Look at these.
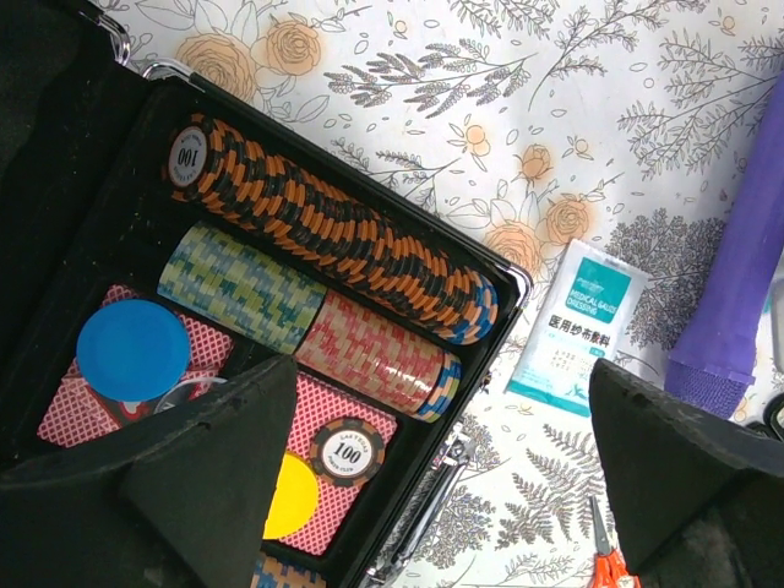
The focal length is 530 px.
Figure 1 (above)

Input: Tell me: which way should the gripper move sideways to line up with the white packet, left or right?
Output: Right
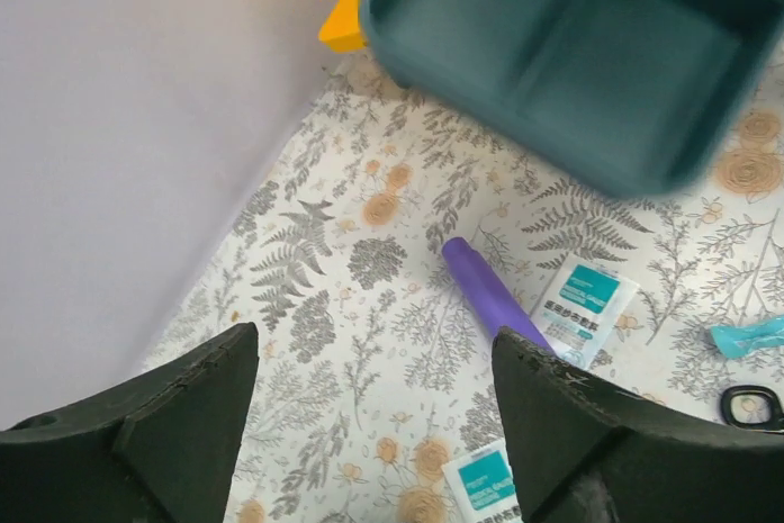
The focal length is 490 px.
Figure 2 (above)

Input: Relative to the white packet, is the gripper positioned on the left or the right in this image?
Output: Left
